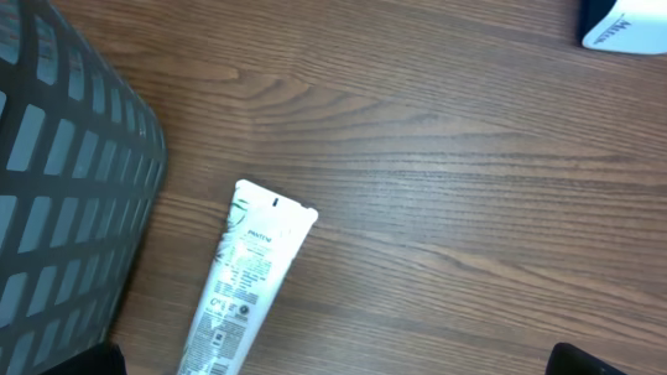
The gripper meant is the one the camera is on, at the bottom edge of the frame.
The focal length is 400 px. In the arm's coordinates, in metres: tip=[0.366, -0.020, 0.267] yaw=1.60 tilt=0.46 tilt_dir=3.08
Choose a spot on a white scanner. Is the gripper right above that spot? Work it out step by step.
White scanner: at (656, 22)
Spot straight below the gripper: (313, 261)
Error right in the image: about 0.277 m
Error up in the image: about 0.200 m
Image right, in the arm's axes = (cos(yaw), sin(yaw)) = (cos(1.60), sin(1.60)) = (-0.029, 1.000)
Image up, in the arm's axes = (-sin(yaw), cos(yaw)) = (-1.000, -0.029)
Move = error right * image right + error up * image up = 0.277 * (-0.029, 1.000) + 0.200 * (-1.000, -0.029) = (-0.208, 0.271) m
Target = tip + move = (0.366, -0.020) + (-0.208, 0.271) = (0.158, 0.251) m
Length of the move = sqrt((-0.208)^2 + 0.271^2) = 0.342 m
Lined up (within 0.02 m)? 0.342 >= 0.02, so no
